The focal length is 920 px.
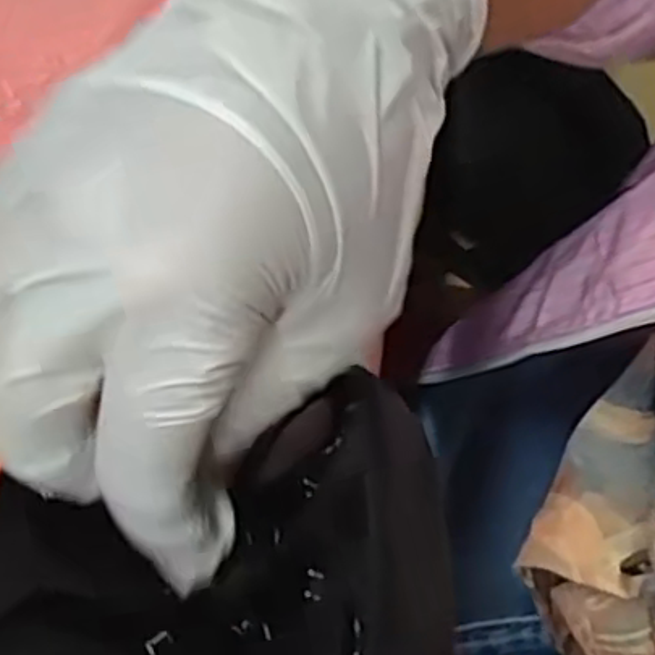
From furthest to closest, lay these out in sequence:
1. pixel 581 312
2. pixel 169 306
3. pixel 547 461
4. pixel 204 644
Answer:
pixel 547 461
pixel 581 312
pixel 204 644
pixel 169 306

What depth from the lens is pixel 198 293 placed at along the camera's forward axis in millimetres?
158

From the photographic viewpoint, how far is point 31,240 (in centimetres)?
16.8

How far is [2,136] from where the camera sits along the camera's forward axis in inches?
12.94

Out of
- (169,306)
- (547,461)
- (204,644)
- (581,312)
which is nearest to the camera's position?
(169,306)

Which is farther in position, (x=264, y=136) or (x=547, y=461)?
(x=547, y=461)

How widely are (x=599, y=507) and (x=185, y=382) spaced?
0.459 ft

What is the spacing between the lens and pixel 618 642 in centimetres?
23.4

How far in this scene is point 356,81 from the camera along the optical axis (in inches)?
6.87

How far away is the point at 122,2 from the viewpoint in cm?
35.2

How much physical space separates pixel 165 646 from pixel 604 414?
15.3 centimetres

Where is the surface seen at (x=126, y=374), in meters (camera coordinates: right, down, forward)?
(-0.036, 0.008, 0.161)

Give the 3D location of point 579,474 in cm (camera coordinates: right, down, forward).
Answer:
(7.1, 4.2, 26.3)

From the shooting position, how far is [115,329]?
6.27 inches

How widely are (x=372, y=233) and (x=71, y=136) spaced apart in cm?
6.0

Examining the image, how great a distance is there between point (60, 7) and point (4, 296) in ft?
0.718

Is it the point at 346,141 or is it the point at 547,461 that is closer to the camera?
the point at 346,141

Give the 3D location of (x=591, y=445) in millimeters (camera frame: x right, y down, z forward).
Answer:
(77, 35, 271)

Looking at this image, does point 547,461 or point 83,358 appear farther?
point 547,461

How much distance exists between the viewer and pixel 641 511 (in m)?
0.247

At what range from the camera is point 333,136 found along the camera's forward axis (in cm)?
17.0

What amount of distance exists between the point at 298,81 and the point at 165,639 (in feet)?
0.386

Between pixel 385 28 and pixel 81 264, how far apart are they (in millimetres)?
73
